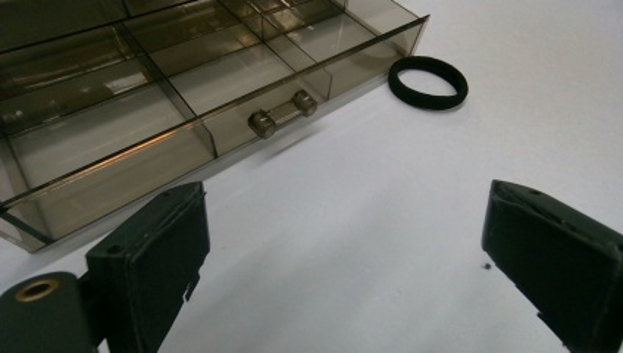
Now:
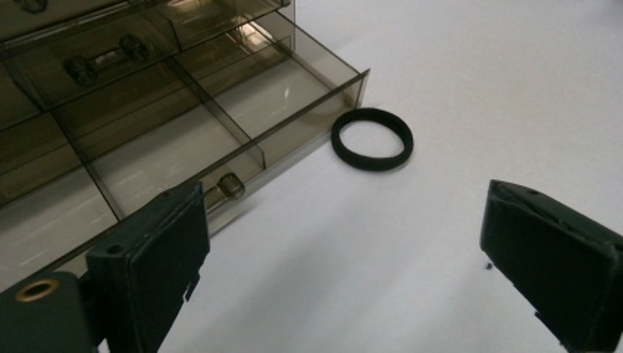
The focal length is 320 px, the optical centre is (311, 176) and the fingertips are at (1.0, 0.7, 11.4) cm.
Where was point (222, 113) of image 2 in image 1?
[286, 48]
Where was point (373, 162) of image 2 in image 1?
[431, 100]
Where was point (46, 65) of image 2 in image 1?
out of view
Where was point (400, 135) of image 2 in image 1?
[454, 84]
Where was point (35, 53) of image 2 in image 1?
out of view
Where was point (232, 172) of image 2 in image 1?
[305, 90]
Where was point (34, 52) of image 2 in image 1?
out of view
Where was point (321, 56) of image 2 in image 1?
[379, 10]
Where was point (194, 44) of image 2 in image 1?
out of view
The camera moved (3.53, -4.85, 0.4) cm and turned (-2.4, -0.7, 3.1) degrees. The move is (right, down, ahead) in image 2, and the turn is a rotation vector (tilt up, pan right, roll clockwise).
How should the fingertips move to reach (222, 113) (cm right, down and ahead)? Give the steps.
Match in image 1: (286, 48)
Lens distortion: small
Without the rotation = (286, 48) rotated by (2.4, 0.7, -3.1) degrees = (282, 34)
Shift in y = 34 - 113 = -79 px
Pixels from centre = 34 - 176 = -142 px
Depth = (focal length * move down - pixels from centre * move ahead) / shift = (320 * (-4.85) - (-142) * 0.4) / (-79) = (-1552 - (-56.8)) / (-79) = -1495.2 / (-79) = 18.9 cm
Right of the camera = (x - centre x) * depth / focal length = (222 - 311) * 18.9 / 320 = -5.3 cm
Down from the camera = (y - centre y) * depth / focal length = (113 - 176) * 18.9 / 320 = -3.7 cm
From the fingertips = (right, down, depth) - fingertips = (-5.3, -3.7, 18.9) - (1.0, 0.7, 11.4) = (-6.3, -4.4, 7.5) cm
Between the fingers? no
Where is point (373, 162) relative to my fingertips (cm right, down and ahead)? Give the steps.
Match in image 1: (431, 100)
Lens distortion: small
Without the rotation = (431, 100) rotated by (2.4, 0.7, -3.1) degrees = (432, 79)
Shift in y = 79 - 162 = -83 px
Pixels from centre = 79 - 176 = -97 px
Depth = (focal length * move down - pixels from centre * move ahead) / shift = (320 * (-4.85) - (-97) * 0.4) / (-83) = (-1552 - (-38.8)) / (-83) = -1513.2 / (-83) = 18.2 cm
Right of the camera = (x - centre x) * depth / focal length = (373 - 311) * 18.2 / 320 = 3.5 cm
Down from the camera = (y - centre y) * depth / focal length = (162 - 176) * 18.2 / 320 = -0.8 cm
From the fingertips = (right, down, depth) - fingertips = (3.5, -0.8, 18.2) - (1.0, 0.7, 11.4) = (2.5, -1.5, 6.8) cm
Between the fingers? no
